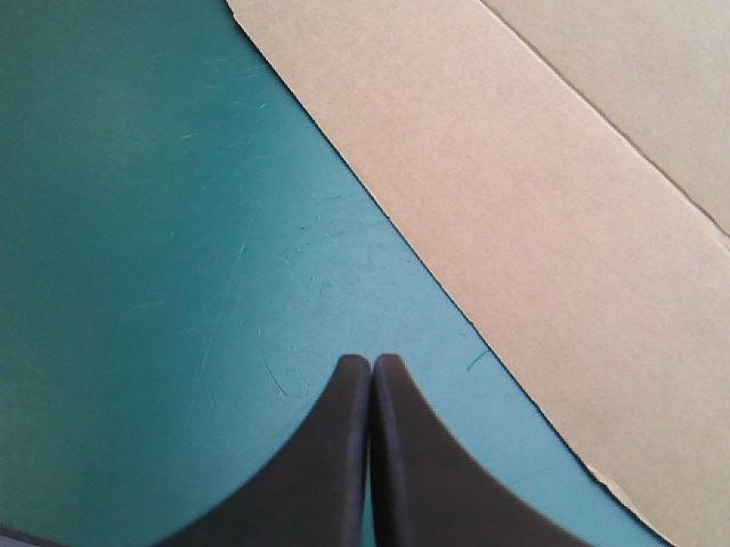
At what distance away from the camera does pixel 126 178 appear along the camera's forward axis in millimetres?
259

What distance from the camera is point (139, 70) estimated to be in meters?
0.282

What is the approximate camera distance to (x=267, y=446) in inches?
8.48

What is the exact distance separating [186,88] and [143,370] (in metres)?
0.138

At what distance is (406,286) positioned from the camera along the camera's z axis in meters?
0.239

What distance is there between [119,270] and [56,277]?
2.6cm

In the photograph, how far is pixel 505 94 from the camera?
275mm

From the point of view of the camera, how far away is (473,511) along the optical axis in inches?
2.62

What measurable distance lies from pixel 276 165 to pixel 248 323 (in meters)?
0.075

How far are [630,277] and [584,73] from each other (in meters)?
0.107

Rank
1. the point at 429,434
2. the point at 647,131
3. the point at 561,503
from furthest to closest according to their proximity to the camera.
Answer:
the point at 647,131
the point at 561,503
the point at 429,434

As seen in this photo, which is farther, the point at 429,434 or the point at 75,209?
the point at 75,209

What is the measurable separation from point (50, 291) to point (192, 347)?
67 mm

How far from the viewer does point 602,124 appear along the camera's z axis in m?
0.269

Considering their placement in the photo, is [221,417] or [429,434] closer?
[429,434]

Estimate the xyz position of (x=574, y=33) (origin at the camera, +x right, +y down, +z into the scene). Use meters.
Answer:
(0.107, -0.109, 0.290)

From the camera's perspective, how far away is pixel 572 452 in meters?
0.216

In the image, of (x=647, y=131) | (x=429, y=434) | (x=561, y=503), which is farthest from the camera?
(x=647, y=131)

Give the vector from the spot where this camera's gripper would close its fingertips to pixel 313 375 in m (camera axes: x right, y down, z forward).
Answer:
(-0.022, 0.019, 0.103)

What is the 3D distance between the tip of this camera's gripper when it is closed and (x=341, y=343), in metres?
0.109

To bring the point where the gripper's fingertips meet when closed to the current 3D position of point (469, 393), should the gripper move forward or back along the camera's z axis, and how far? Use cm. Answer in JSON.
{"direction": "forward", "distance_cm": 10.0}

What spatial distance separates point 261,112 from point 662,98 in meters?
0.193

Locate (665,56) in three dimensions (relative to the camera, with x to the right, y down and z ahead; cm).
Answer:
(15.1, -9.6, 28.5)

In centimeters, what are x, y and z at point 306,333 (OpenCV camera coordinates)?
(-2.4, 3.6, 23.2)

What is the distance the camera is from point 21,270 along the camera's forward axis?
24.3 centimetres

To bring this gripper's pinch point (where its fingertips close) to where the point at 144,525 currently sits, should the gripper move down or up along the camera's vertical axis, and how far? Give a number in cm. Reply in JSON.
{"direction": "down", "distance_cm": 6.9}
